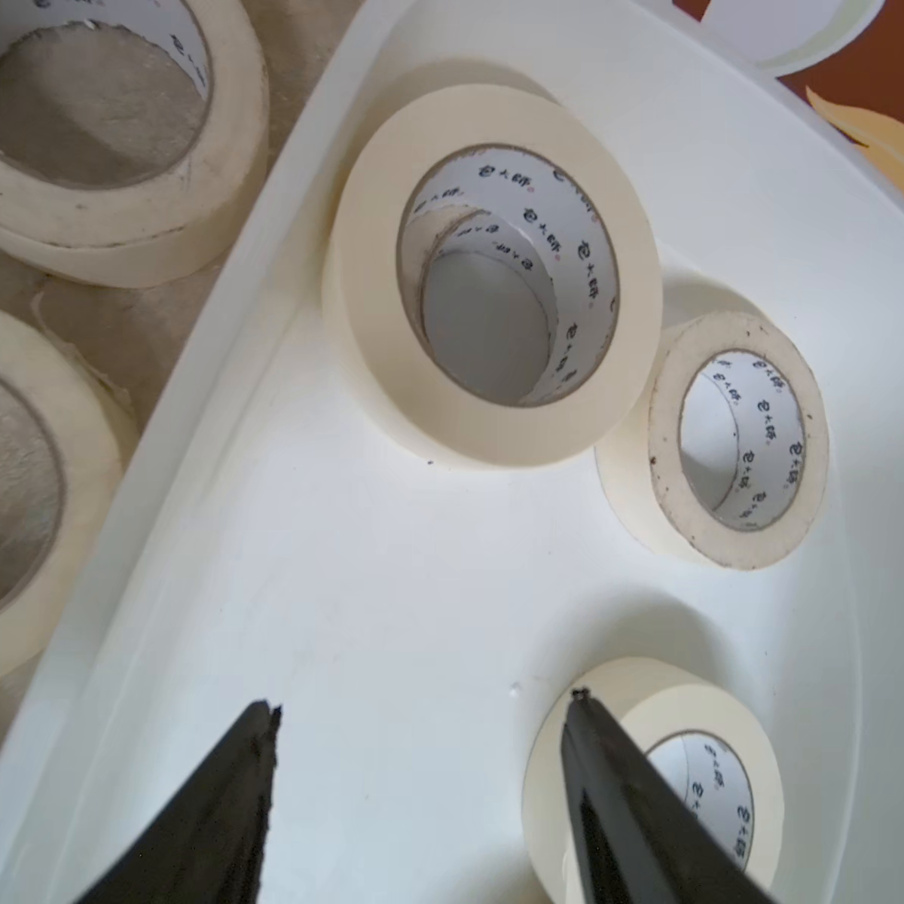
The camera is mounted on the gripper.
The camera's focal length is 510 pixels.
Prompt: how far forward along the gripper's pointing direction is the art tape roll at x=484, y=177 relative to the finger tips
In m, please. Roughly is fine.
Response: Close to 0.14 metres.

Prompt: How far do you have to raise or lower the gripper, in its own frame, to point straight at the art tape roll at x=484, y=177 in m? Roughly is fine.
Response: It's 0.09 metres up.

Prompt: Does the end effector need a leftward or rightward shift to align with the smooth white plastic tub at x=323, y=575?
Response: Left, no doubt.

Prompt: How big is the sideways gap from the hand to the art tape roll at x=484, y=177, and which way in m? Roughly is fine.
Response: Approximately 0.02 metres right.

Prompt: How far does the arm still need to advance before the fingertips are even with the smooth white plastic tub at x=323, y=575 in m? Roughly is fine.
Response: About 0.10 metres along the axis.

